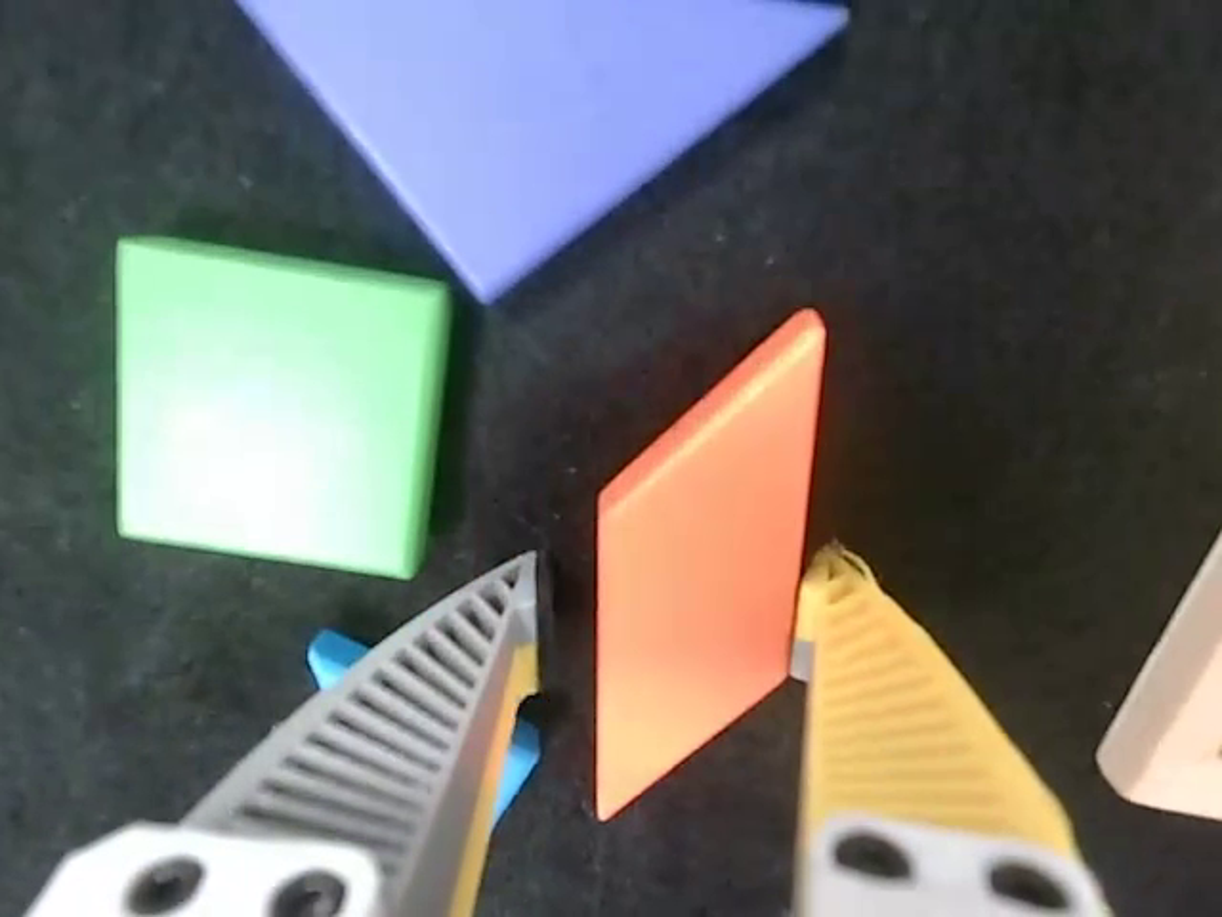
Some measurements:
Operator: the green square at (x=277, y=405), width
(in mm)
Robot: 35 millimetres.
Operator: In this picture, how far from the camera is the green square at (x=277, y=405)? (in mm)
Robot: 95 millimetres.
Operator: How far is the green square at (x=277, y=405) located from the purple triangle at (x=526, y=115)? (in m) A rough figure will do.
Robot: 0.04 metres.
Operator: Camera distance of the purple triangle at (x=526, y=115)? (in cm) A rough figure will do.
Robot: 9 centimetres.
